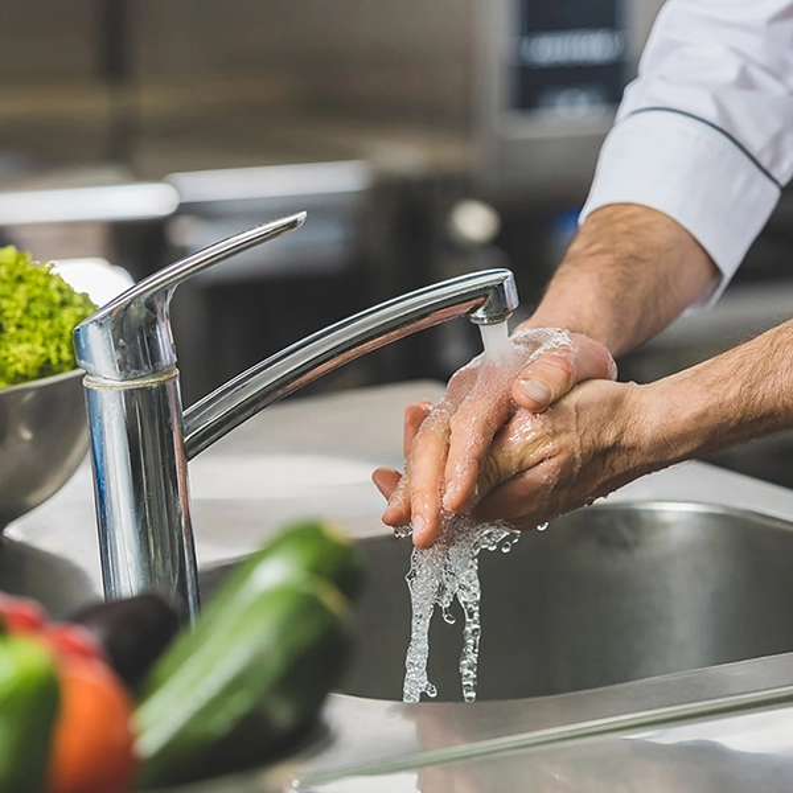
Operator: In this picture, how far from the camera is the chrome faucet at (177, 435) (m)? Roughly is fine.
Robot: 1.1 m
Operator: Estimate the real-world distance between the jacket cuff at (689, 183) and the chrome faucet at (177, 435). (in m) Roughly is fine.
Robot: 0.7 m
